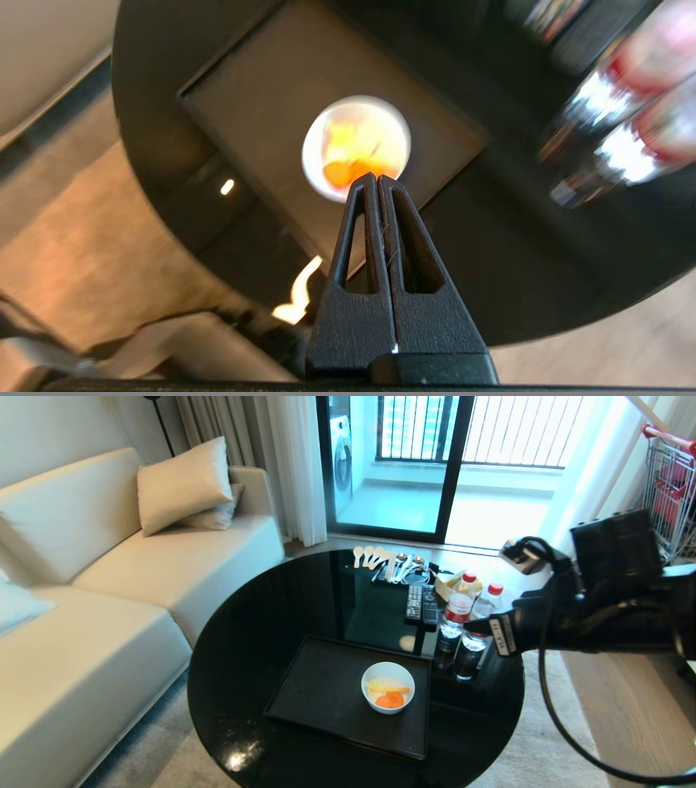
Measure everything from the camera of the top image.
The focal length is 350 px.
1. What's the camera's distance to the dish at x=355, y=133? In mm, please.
It's 421 mm away.
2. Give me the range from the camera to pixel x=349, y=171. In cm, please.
Estimated at 41.5 cm.
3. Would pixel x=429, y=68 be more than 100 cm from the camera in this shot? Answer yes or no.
No
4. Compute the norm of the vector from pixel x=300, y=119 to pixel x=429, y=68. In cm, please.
Straight line: 17.6 cm.
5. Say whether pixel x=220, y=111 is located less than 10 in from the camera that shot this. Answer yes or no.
No
